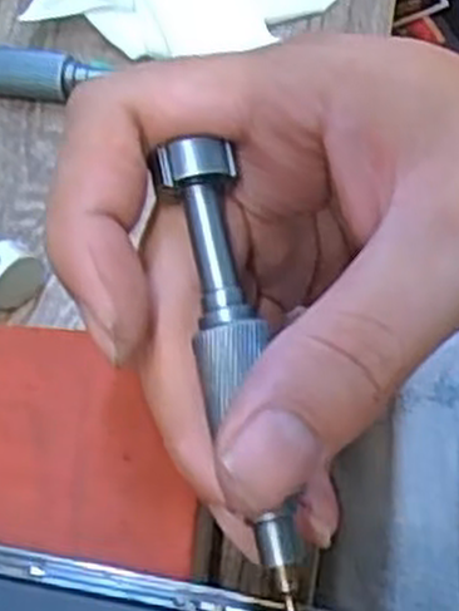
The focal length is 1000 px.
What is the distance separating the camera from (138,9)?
36.0 cm

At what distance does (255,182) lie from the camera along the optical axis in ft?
0.691

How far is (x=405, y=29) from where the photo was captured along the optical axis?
56.91 inches

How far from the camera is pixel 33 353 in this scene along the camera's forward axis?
0.809 ft

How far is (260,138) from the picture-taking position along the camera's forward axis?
0.203 metres

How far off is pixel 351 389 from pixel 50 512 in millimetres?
81

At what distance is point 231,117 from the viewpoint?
0.653 ft

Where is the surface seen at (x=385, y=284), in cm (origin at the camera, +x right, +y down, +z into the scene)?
(3.0, -0.4, 18.8)

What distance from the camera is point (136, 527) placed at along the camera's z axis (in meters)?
0.222

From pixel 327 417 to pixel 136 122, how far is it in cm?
6.8

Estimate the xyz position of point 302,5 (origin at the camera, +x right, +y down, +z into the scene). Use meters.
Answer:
(0.028, -0.114, 0.372)

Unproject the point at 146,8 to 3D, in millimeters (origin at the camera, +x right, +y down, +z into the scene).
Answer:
(-30, -107, 359)

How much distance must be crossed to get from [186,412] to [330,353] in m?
0.037

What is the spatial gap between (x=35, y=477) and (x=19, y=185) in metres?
0.130

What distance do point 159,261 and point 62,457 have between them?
0.175 ft

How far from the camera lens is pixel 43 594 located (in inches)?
8.16

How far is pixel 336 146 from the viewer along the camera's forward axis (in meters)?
0.203
